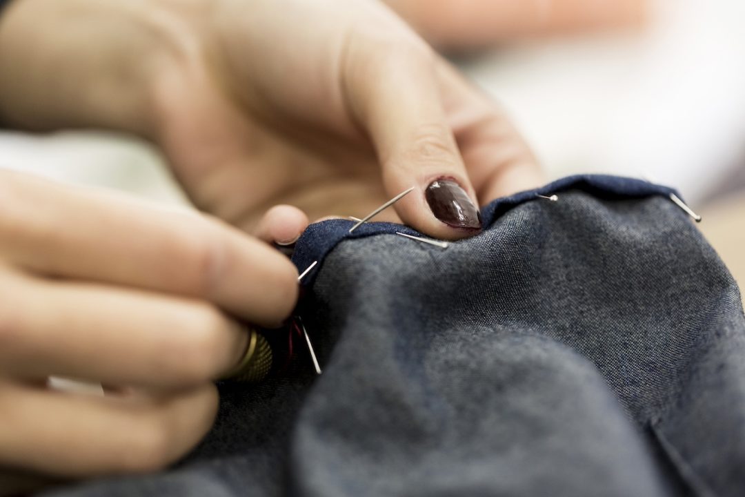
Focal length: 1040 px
Operator: For this image, determine the depth of the gold thimble at <253, 359>. (Unit: mm) Reply in plain English.
Robot: That's 203 millimetres.
Operator: For this image, determine the depth of the metal pin at <381, 208>. (Unit: mm) Reply in plain English.
Robot: That's 223 millimetres.
Operator: For this image, determine the depth of point <530, 232>. (Unit: mm) Reply in plain English.
Robot: That's 215 millimetres.
Operator: For this image, determine the depth of point <537, 404>. (Unit: mm) Reply in plain English.
Robot: That's 186 millimetres.
